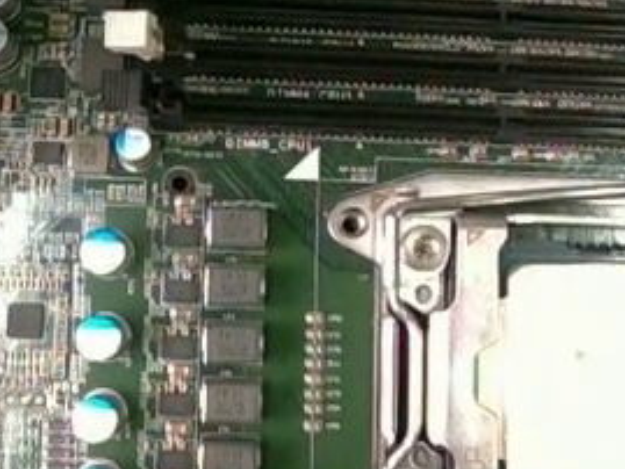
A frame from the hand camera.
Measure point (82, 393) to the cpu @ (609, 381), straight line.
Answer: About 0.096 metres, straight-line.
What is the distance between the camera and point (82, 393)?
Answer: It's roughly 0.168 metres from the lens.
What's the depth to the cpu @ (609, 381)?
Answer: Roughly 0.168 metres from the viewpoint.
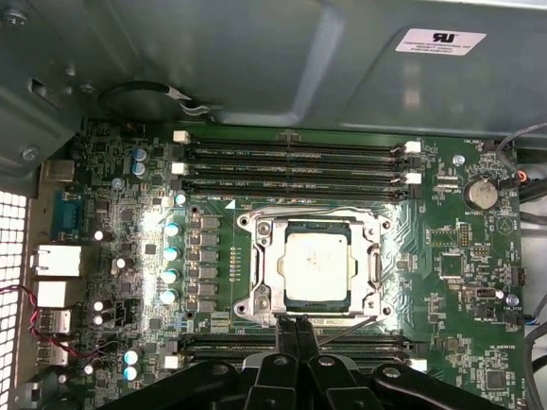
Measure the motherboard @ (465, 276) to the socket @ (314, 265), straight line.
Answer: About 0.106 metres, straight-line.
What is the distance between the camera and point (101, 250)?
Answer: It's roughly 0.239 metres from the lens.
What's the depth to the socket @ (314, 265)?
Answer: Roughly 0.239 metres from the viewpoint.
